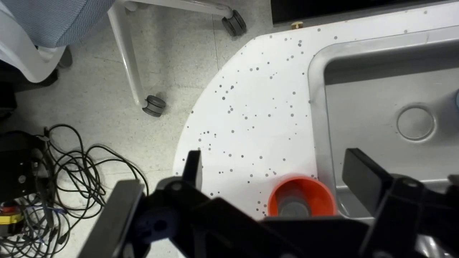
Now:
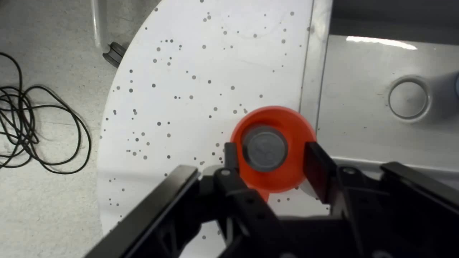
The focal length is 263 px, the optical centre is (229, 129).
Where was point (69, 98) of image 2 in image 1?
[122, 150]
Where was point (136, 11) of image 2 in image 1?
[161, 63]
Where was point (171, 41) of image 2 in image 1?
[208, 132]
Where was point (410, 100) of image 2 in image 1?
[417, 123]
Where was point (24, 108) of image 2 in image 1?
[88, 166]
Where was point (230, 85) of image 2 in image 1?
[258, 156]
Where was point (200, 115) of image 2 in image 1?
[241, 182]
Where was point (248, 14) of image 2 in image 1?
[260, 101]
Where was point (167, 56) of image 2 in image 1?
[207, 143]
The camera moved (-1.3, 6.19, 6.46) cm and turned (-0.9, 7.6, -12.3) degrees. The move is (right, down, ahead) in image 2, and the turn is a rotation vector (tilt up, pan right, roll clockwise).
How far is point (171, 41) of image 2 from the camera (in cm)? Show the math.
Same point in image 1: (208, 132)
Lens distortion: small
Without the rotation = (208, 132) rotated by (0.9, -7.6, 12.3) degrees = (173, 119)
Disparity in y = 119 − 41 = 78 px
Pixels from centre = 119 − 129 = -10 px
Depth = (focal length × move down − pixels from centre × move ahead) / disparity = (263 × 6.19 − (-10) × 6.46) / 78 = (1627.97 − (-64.6)) / 78 = 1692.57 / 78 = 21.7 cm
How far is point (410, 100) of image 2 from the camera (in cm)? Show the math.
Same point in image 1: (417, 123)
Lens distortion: small
Without the rotation = (417, 123) rotated by (0.9, -7.6, 12.3) degrees = (366, 153)
Disparity in y = 153 − 100 = 53 px
Pixels from centre = 153 − 129 = 24 px
Depth = (focal length × move down − pixels from centre × move ahead) / disparity = (263 × 6.19 − 24 × 6.46) / 53 = (1627.97 − 155.04) / 53 = 1472.93 / 53 = 27.8 cm
